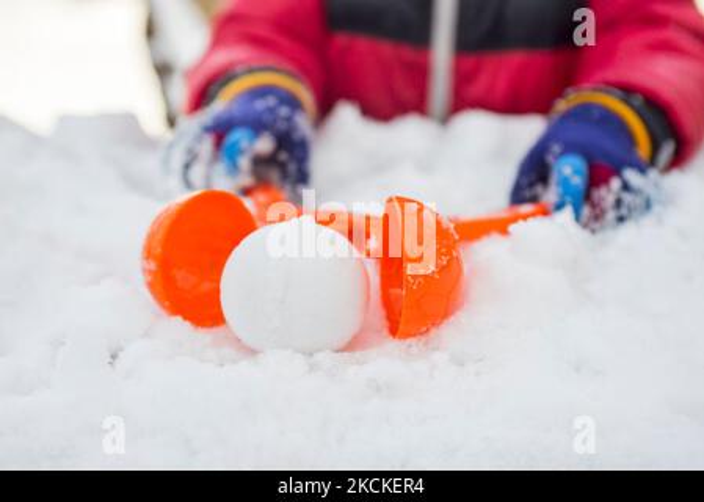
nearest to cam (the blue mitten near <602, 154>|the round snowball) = The round snowball
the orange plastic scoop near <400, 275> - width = 7.1 cm
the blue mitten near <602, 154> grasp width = 9.8 cm
